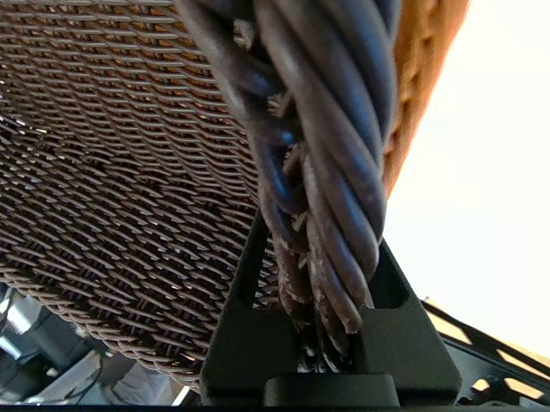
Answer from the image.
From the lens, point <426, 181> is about three hundred one millimetres away.
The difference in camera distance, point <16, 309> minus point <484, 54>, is two hundred sixty-nine millimetres.
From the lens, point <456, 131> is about two hundred sixty-seven millimetres away.
